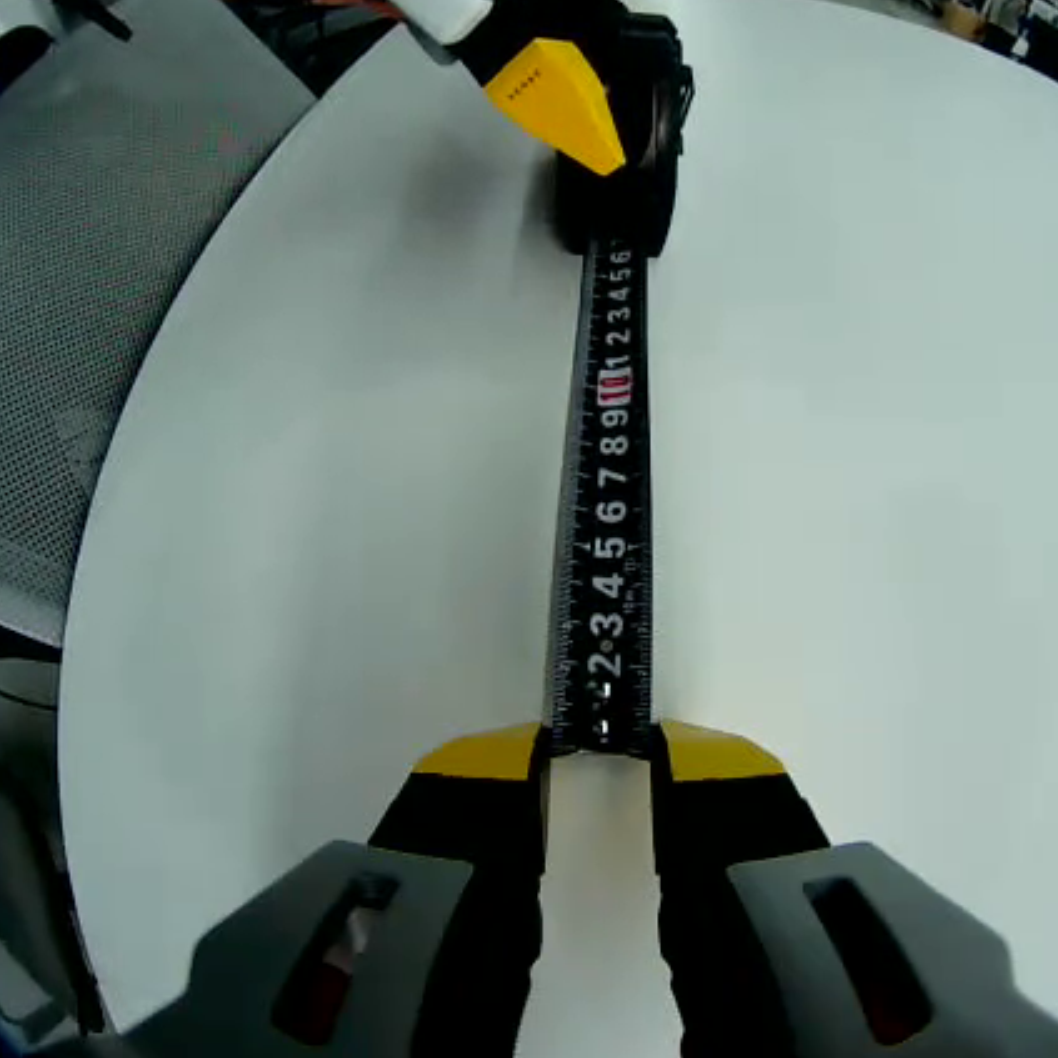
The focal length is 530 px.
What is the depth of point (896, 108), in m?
0.250
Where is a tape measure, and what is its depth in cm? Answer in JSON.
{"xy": [604, 526], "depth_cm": 12.9}
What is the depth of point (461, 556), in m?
0.150
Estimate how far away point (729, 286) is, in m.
0.184
